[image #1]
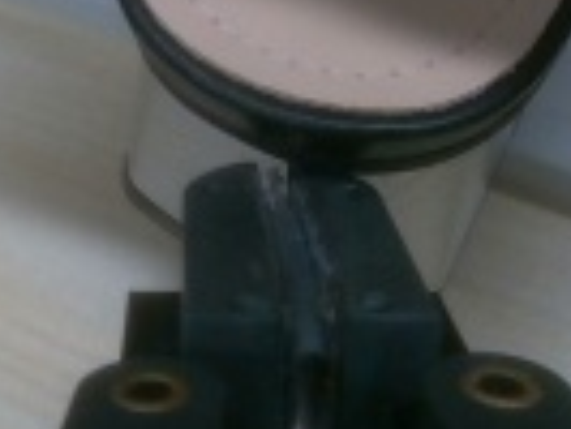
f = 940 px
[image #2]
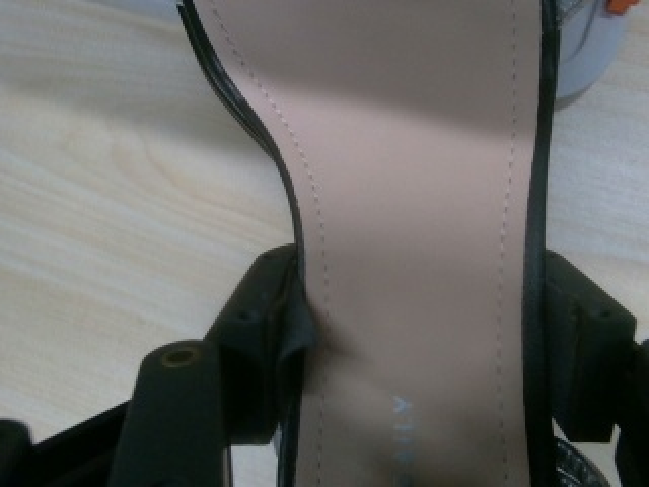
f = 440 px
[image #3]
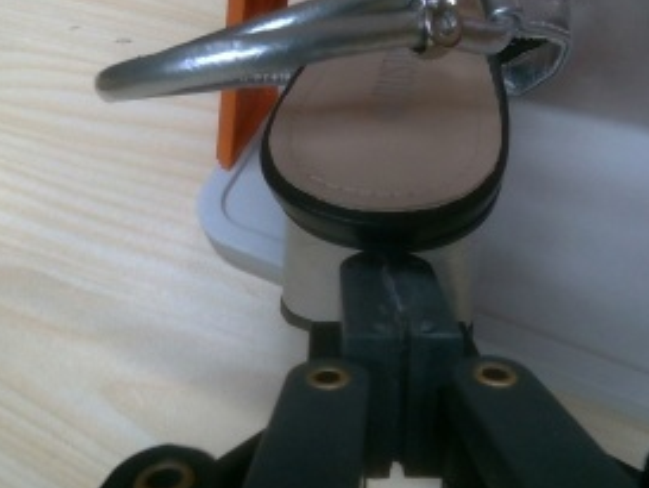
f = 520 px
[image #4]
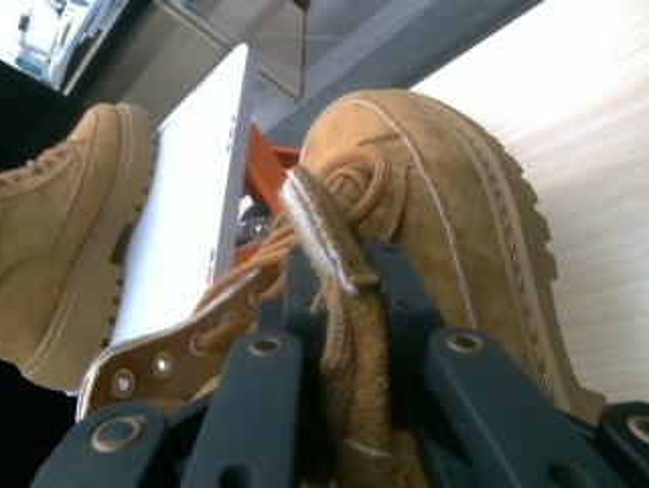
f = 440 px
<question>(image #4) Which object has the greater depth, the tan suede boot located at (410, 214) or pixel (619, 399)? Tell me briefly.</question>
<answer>Pixel (619, 399) is the farther one.</answer>
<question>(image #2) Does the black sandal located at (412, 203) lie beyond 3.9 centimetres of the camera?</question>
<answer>yes</answer>
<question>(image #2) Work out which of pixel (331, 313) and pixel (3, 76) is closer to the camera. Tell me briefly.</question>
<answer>Pretty sure it's pixel (331, 313).</answer>
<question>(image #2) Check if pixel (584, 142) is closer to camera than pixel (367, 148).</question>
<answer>no</answer>
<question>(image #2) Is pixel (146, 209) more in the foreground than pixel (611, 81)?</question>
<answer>no</answer>
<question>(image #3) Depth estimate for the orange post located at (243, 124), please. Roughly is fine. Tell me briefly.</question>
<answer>Estimated at 20 centimetres.</answer>
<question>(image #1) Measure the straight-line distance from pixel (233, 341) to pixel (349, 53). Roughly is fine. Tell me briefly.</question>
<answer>The distance is about 3 centimetres.</answer>
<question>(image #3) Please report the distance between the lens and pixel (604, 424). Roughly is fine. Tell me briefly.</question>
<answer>Pixel (604, 424) sits about 15 centimetres away.</answer>
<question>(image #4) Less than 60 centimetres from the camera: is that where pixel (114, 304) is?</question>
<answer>yes</answer>
